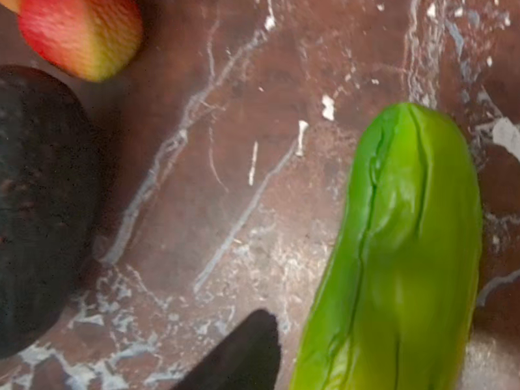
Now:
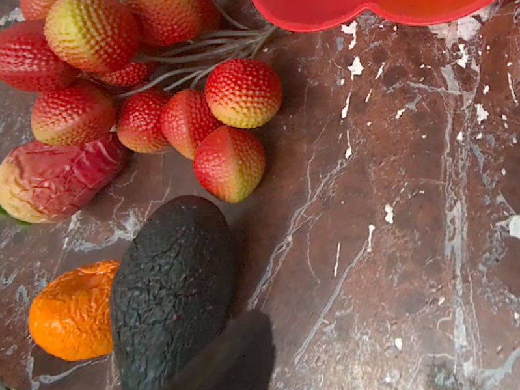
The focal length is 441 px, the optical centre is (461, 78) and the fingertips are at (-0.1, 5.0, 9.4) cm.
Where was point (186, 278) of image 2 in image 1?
[12, 185]
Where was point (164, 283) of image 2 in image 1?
out of view
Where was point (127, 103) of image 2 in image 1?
out of view
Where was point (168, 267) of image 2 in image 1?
out of view
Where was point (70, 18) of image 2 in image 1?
out of view
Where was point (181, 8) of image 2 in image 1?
out of view
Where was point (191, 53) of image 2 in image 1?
out of view
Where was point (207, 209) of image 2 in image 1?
[46, 87]
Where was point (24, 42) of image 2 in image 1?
out of view
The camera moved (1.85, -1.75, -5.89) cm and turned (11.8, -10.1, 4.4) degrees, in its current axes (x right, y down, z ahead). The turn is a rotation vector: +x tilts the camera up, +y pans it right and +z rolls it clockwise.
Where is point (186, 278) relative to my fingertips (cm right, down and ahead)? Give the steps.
Same point in image 1: (12, 185)
Lens distortion: small
Without the rotation = (12, 185) rotated by (-11.8, 10.1, -4.4) degrees = (133, 294)
Disparity in x = 133 - 186 = -53 px
Pixels from centre = 133 - 461 = -328 px
Depth = (focal length · move right - pixels from centre · move ahead) / disparity = (441 · 1.85 - (-328) · (-5.89)) / (-53) = (815.85 - 1931.92) / (-53) = -1116.07 / (-53) = 21.1 cm
Right of the camera ≈ -13.1 cm
Down from the camera ≈ 9.0 cm
Offset = (right, down, depth) - fingertips = (-13.1, 9.0, 21.1) - (-0.1, 5.0, 9.4) = (-13.0, 4.0, 11.7) cm
Is that point where the fingertips would close? no
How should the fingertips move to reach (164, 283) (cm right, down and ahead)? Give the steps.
Same point in image 1: out of view, so can't triangulate
Depth ≈ 20.8 cm
Right of the camera ≈ -14.0 cm
Down from the camera ≈ 9.1 cm
Offset = (right, down, depth) - fingertips = (-14.0, 9.1, 20.8) - (-0.1, 5.0, 9.4) = (-13.9, 4.1, 11.4) cm
Is that point where the fingertips would close? no
